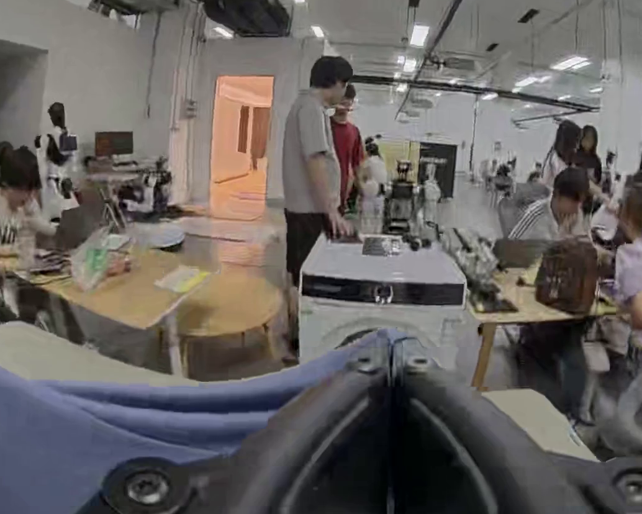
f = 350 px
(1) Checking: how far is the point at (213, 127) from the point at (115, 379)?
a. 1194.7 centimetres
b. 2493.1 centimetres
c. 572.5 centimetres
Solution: c.
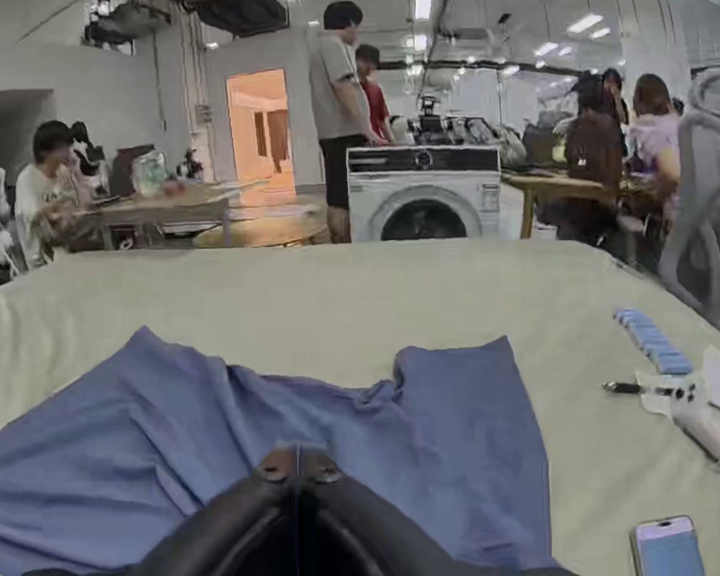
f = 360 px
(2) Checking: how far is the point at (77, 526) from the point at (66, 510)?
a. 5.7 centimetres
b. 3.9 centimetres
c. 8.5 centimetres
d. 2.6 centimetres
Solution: d.
